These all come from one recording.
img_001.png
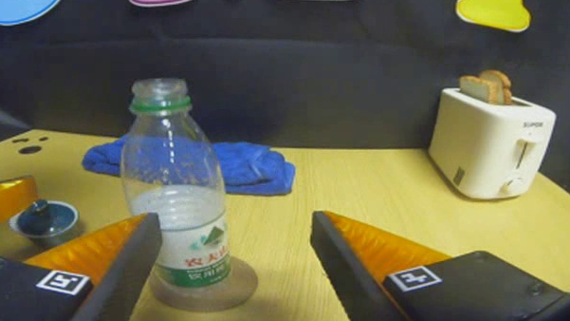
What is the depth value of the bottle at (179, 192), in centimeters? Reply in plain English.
Depth: 18.6 cm.

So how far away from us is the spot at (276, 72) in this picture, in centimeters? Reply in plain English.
51.9 cm, roughly.

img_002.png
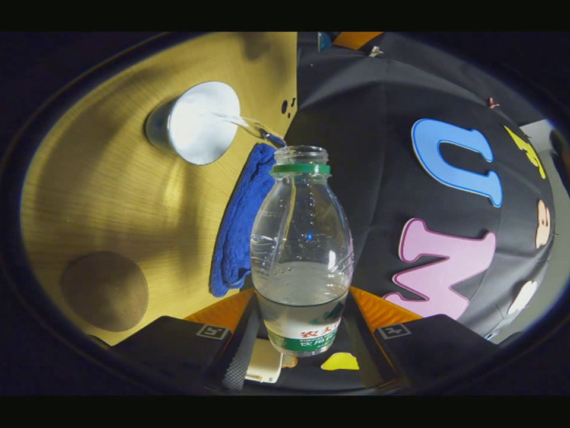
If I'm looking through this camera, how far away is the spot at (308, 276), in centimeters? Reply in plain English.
I'd estimate 10.0 cm.

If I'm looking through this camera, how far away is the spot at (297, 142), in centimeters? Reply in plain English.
Close to 49.7 cm.

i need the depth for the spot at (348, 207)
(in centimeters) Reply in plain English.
I'd estimate 48.6 cm.

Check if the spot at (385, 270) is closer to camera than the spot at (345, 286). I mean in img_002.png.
No

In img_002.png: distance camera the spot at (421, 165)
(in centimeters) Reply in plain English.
It's 41.2 cm away.

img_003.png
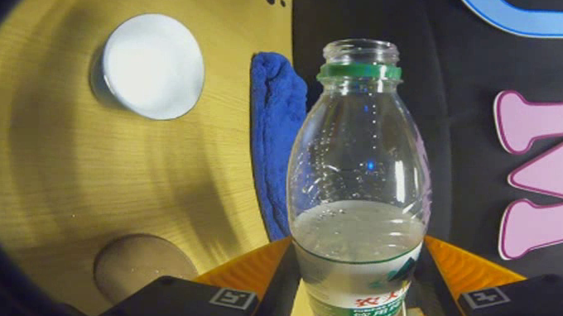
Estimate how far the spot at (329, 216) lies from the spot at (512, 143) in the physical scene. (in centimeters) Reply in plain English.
That's roughly 44.4 cm.

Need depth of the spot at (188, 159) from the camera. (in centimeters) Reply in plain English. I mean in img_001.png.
Roughly 18.5 cm from the viewpoint.

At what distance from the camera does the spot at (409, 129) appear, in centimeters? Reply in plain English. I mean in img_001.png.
It's 62.0 cm away.

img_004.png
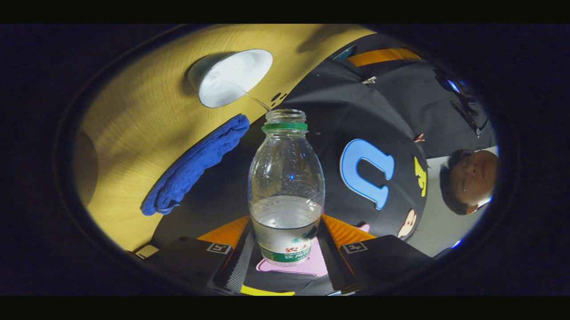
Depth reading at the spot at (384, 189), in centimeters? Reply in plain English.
Around 56.9 cm.

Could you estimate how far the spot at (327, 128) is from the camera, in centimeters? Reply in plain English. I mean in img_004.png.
Around 52.3 cm.

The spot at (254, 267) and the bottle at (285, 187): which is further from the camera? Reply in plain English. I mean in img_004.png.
The spot at (254, 267) is more distant.

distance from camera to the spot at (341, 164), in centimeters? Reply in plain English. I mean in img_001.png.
Roughly 58.0 cm.

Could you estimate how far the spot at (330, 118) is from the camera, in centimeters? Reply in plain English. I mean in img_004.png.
51.5 cm, roughly.

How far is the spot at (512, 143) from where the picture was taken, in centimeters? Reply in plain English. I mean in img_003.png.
It's roughly 32.9 cm from the lens.

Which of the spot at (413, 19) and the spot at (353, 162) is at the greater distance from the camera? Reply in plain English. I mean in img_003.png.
I'd go with the spot at (413, 19).

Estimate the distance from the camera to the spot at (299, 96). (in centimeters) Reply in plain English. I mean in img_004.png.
It's 49.2 cm away.

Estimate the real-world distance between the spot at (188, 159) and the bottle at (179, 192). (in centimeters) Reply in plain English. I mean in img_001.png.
I get 2.6 cm.

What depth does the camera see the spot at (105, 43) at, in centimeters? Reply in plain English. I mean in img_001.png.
45.0 cm.

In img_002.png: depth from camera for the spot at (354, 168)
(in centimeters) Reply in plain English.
That's 47.8 cm.

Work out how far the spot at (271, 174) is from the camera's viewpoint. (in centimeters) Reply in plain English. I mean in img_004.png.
Approximately 10.3 cm.

